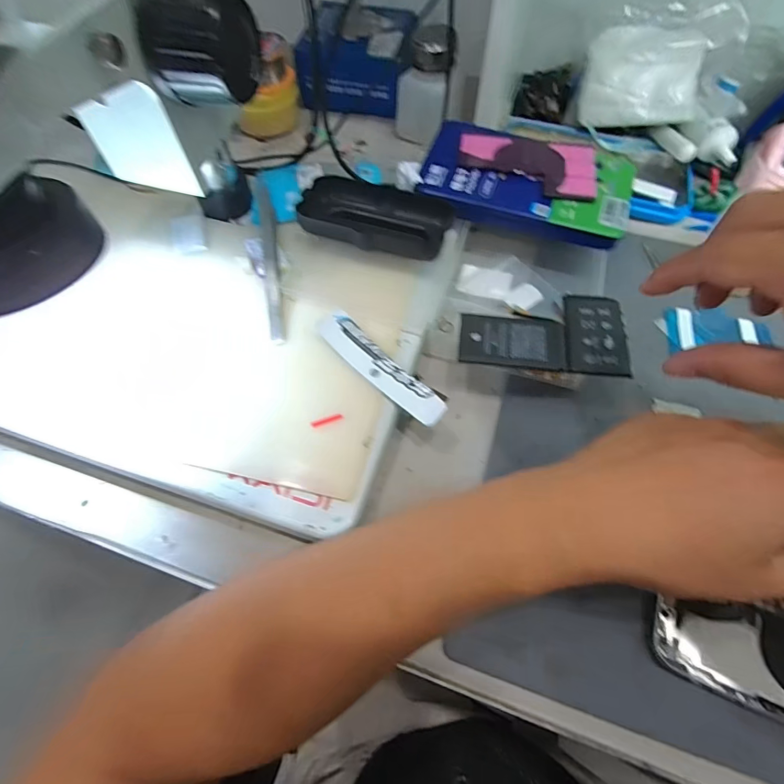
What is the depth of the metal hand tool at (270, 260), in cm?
29.9
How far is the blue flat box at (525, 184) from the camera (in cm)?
32.2
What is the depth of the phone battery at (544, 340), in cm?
27.1
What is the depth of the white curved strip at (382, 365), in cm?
26.4
